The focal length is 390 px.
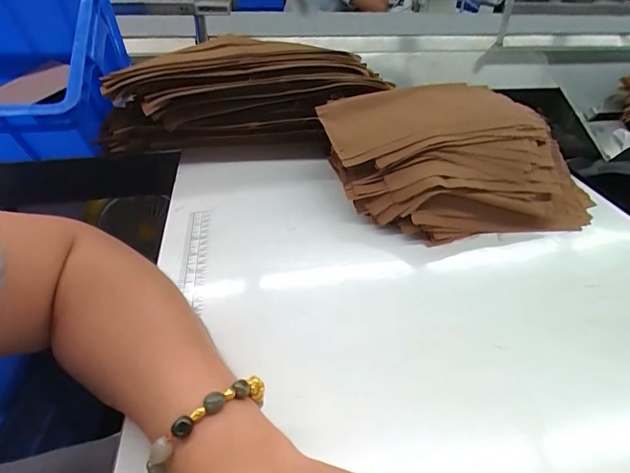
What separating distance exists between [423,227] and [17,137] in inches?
20.46

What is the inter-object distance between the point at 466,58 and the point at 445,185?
715mm

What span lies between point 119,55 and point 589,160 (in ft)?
4.270

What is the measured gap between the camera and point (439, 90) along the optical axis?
0.482m

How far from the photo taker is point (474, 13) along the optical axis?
5.724 feet

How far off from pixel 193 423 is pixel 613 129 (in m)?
1.030

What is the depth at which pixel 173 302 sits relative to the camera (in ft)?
0.851

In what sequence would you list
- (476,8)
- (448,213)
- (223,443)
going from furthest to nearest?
(476,8)
(448,213)
(223,443)

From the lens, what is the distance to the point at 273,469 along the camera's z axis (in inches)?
7.23

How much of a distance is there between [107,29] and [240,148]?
308 mm

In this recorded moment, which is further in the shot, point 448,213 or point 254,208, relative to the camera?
point 254,208

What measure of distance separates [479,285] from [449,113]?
0.196 meters

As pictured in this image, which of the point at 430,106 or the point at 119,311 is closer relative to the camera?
the point at 119,311

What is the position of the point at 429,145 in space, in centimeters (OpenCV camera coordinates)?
(12.3, -9.8, 41.7)

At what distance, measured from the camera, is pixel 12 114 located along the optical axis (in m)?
0.468

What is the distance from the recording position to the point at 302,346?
518 millimetres

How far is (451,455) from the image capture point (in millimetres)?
474

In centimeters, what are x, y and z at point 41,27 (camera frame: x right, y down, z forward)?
(-46.4, -35.5, 65.7)

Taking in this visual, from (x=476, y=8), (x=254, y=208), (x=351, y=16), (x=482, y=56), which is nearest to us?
(x=254, y=208)

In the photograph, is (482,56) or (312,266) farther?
(482,56)

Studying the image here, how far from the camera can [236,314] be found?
52.0cm

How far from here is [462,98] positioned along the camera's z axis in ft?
1.553

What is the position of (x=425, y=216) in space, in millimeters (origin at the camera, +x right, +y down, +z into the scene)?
(114, -21, 399)
